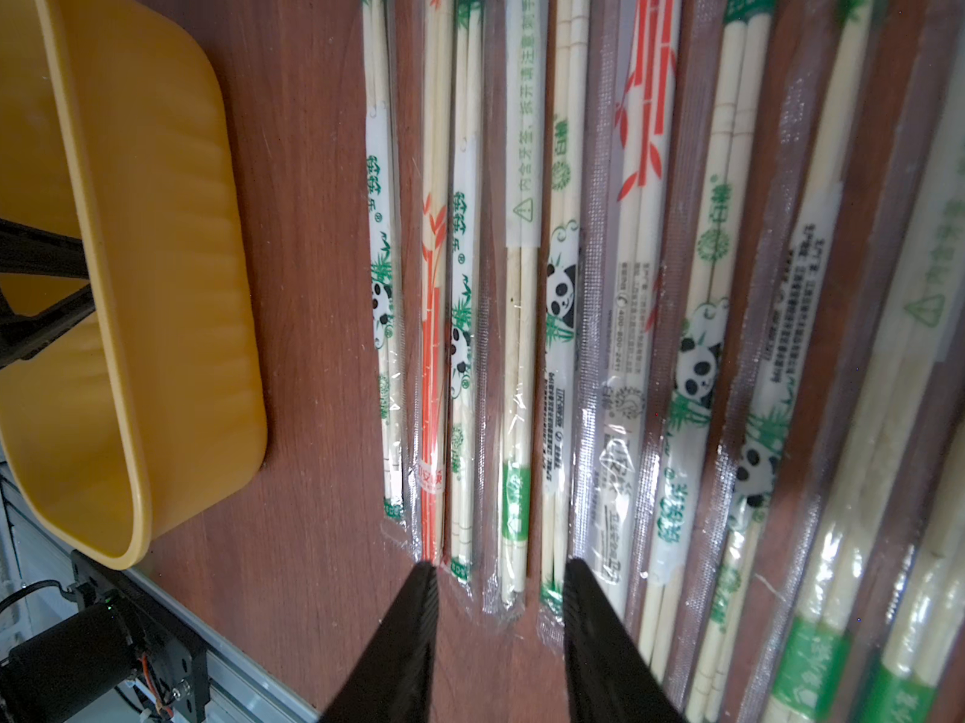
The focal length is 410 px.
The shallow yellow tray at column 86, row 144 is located 187 mm from the end effector's fingertips.
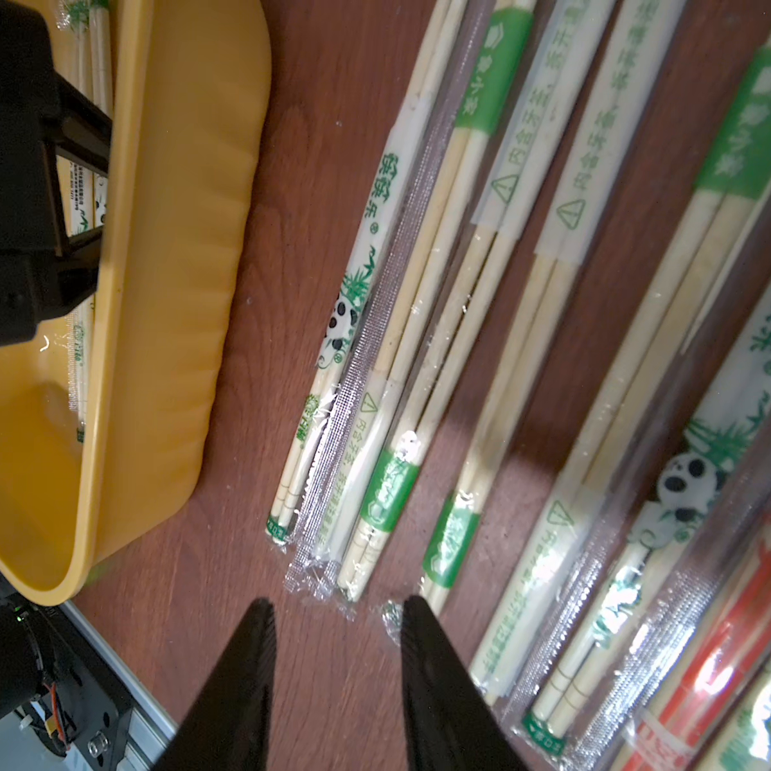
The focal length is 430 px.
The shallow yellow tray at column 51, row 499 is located 195 mm from the end effector's fingertips.
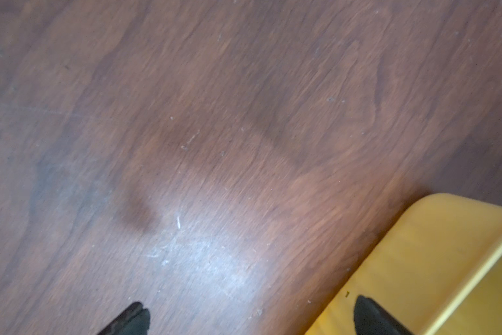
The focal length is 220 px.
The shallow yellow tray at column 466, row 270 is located 120 mm from the end effector's fingertips.
